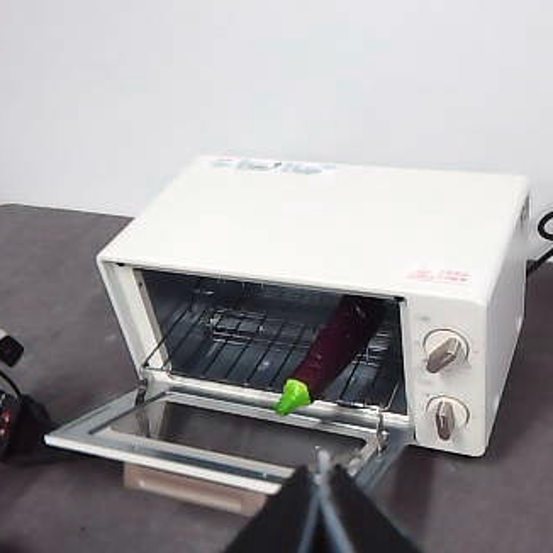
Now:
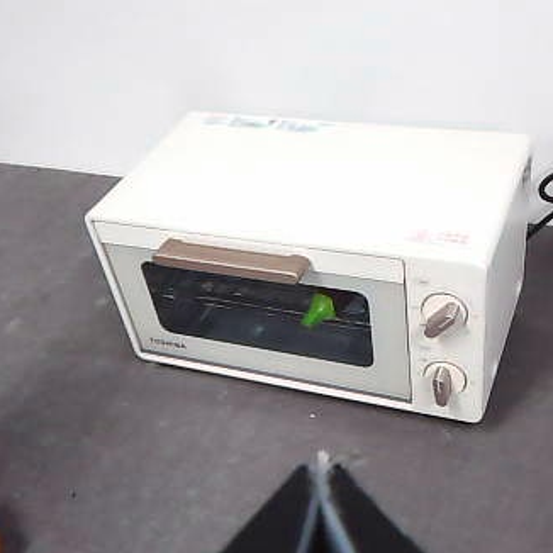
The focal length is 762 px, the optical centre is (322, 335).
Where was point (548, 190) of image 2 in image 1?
[547, 228]
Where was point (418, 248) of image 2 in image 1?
[419, 285]
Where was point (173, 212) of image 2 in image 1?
[184, 252]
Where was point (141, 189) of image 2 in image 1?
[153, 230]
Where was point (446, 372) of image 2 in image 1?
[449, 406]
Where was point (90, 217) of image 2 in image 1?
[102, 257]
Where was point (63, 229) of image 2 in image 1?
[75, 268]
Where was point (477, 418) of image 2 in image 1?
[480, 451]
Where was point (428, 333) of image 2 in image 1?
[430, 368]
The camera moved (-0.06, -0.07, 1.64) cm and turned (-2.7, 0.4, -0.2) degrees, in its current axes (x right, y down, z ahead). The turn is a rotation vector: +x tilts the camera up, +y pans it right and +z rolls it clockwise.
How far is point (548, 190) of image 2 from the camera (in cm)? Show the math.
In image 1: (547, 228)
Lens distortion: small
Without the rotation = (547, 228) rotated by (2.7, -0.4, 0.2) degrees = (543, 192)
Disparity in x = 543 - 548 = -5 px, too small to triangulate
Depth: about 89.7 cm
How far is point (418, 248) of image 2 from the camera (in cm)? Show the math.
In image 1: (419, 285)
Lens distortion: small
Without the rotation = (419, 285) rotated by (2.7, -0.4, 0.2) degrees = (414, 249)
Disparity in x = 414 - 418 = -4 px, too small to triangulate
Depth: about 58.6 cm
